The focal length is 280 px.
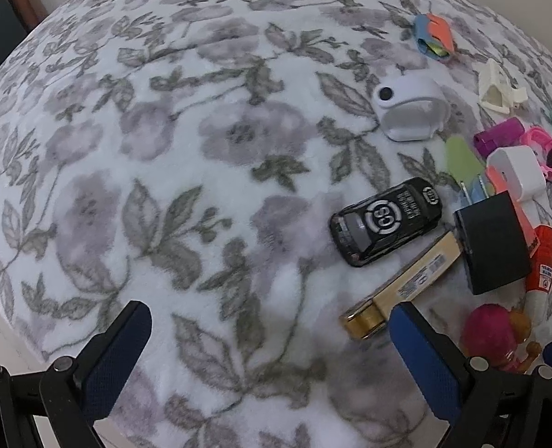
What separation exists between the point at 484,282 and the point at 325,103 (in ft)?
0.521

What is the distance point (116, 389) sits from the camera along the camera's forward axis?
2.82 inches

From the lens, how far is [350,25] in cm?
22.6

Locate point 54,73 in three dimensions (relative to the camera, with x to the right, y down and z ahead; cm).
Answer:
(-26.8, -18.4, 22.7)

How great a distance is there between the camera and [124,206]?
168 mm

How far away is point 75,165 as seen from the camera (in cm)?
18.0

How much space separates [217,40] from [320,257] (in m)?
0.214

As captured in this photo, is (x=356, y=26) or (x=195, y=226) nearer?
(x=195, y=226)

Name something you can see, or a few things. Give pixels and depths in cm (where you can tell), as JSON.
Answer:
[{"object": "black toy car", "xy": [384, 224], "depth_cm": 13.4}, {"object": "white band", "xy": [412, 109]}, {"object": "floral blanket", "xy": [187, 165], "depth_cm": 17.6}, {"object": "gold bar", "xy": [403, 284], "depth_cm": 13.2}, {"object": "cream clip", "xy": [499, 89]}]

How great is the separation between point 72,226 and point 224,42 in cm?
20.2

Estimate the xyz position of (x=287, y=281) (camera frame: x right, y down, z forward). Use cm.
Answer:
(0.6, 3.1, 15.2)

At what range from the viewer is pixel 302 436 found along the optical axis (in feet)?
0.403

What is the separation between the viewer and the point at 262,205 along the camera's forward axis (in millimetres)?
166

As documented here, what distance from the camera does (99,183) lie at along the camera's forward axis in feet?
0.571

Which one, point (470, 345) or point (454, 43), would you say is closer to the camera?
point (470, 345)

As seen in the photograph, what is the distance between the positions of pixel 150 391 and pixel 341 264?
0.134 metres

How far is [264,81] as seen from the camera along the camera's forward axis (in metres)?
0.199
